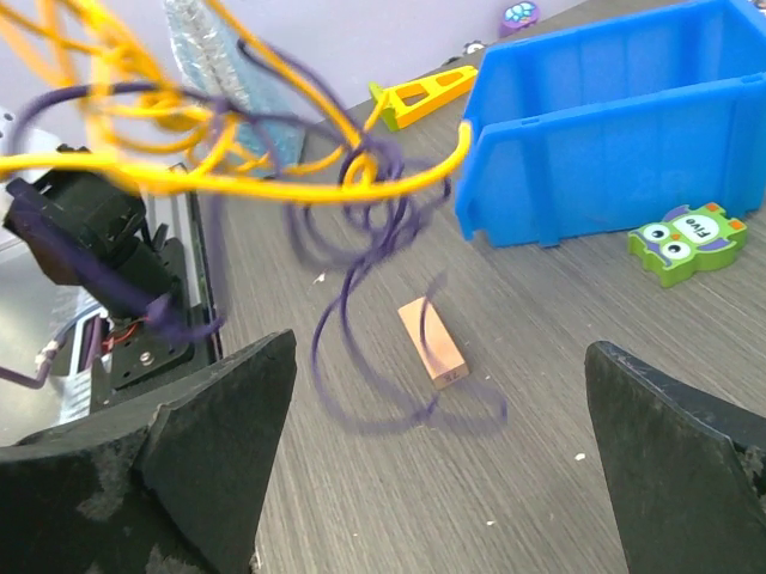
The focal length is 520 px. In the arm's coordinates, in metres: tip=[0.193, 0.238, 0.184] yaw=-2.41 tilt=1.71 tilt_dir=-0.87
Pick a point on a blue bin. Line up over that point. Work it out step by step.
Blue bin: pixel (626, 107)
Where the gripper would land: (521, 563)
Gap right in the picture ≈ 0.106 m
Gap up in the picture ≈ 0.222 m
Picture right, in the arm's axes = (cos(yaw), sin(yaw)) = (cos(-2.41), sin(-2.41)) = (-0.744, -0.668)
Picture up, in the arm's axes = (-sin(yaw), cos(yaw)) = (0.668, -0.744)
Move = gap right · picture right + gap up · picture up = 0.106 · (-0.744, -0.668) + 0.222 · (0.668, -0.744) = (0.069, -0.236) m
New position = tip + move = (0.193, 0.238) + (0.069, -0.236) = (0.262, 0.002) m
Length of the move = √(0.069² + (-0.236)²) = 0.246 m
Lined up before moving (within 0.02 m)? 0.246 ≥ 0.02, so no
